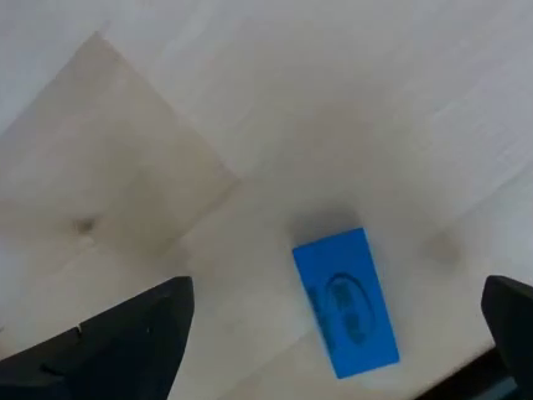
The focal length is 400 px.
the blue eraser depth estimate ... 12 cm
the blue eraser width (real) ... 2 cm
